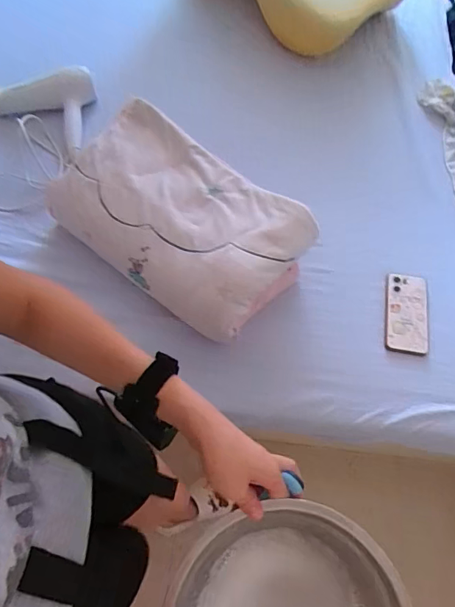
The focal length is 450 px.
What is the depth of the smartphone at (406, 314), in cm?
86.2
